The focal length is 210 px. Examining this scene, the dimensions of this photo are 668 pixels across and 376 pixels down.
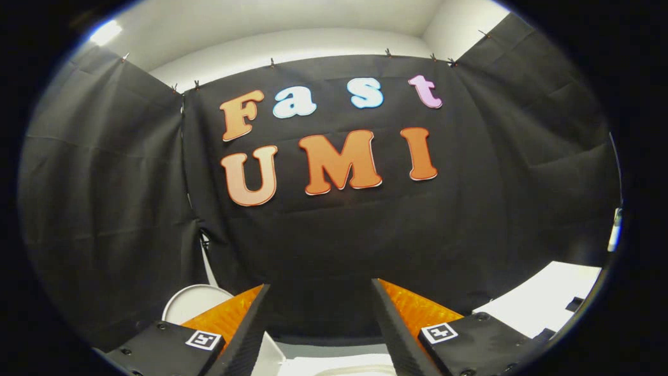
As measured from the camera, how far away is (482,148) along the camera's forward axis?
1.063m

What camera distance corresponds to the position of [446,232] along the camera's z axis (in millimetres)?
1057

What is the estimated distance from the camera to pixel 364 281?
108.4 centimetres

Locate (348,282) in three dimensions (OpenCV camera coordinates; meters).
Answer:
(0.091, 0.622, 1.092)

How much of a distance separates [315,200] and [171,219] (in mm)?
880

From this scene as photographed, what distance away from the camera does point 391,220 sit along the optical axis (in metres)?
1.083

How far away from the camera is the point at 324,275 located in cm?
110.3

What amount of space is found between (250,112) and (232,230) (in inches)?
33.27

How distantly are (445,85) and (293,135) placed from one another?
43.18 inches

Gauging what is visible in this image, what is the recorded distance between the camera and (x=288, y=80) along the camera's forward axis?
115.5cm

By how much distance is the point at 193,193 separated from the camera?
1.136 metres

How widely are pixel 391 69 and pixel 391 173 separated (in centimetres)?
82.2

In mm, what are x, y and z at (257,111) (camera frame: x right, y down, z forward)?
(-469, -558, 1167)

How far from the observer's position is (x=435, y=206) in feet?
3.513

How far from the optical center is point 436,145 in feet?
3.576

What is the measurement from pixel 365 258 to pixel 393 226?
257mm

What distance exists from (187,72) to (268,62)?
2.583 feet

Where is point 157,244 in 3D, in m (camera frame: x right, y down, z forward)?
(-0.956, 0.336, 0.795)
